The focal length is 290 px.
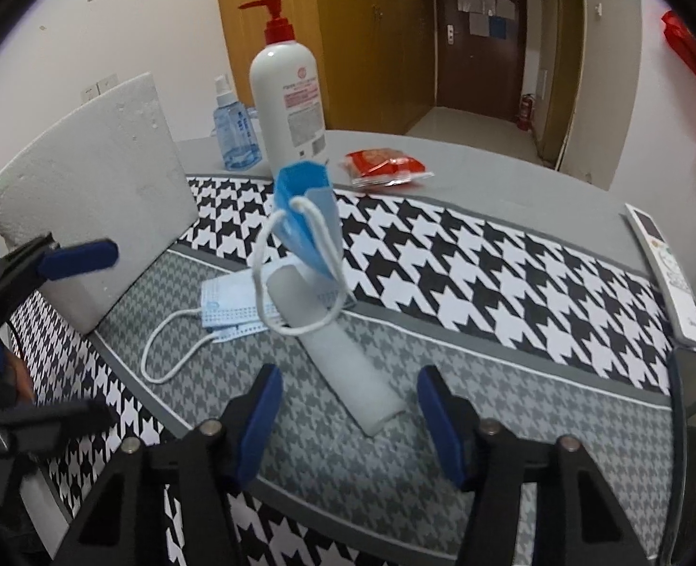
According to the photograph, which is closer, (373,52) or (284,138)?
(284,138)

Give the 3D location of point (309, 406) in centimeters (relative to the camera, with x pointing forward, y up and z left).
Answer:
(13.4, -6.1, 1.9)

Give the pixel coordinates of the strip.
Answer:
[344,352]

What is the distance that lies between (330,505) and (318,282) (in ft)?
0.39

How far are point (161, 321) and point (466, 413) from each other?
20.0cm

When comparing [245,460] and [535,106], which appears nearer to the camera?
[245,460]

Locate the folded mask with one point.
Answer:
(308, 208)

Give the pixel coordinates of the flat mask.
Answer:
(227, 304)

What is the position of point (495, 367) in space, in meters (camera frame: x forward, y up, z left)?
(0.137, -0.044, -0.079)

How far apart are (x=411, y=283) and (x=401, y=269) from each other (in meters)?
0.01

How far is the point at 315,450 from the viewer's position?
119 mm

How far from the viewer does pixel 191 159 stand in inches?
16.04

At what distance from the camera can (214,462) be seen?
0.06 meters

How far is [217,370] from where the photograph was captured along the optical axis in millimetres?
151

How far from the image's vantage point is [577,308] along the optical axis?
0.15m

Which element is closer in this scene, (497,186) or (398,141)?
(497,186)

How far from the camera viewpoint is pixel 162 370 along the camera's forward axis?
0.15 metres

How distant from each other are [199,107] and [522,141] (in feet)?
9.13

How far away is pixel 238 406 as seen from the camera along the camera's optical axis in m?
0.08

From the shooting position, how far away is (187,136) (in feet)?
3.80
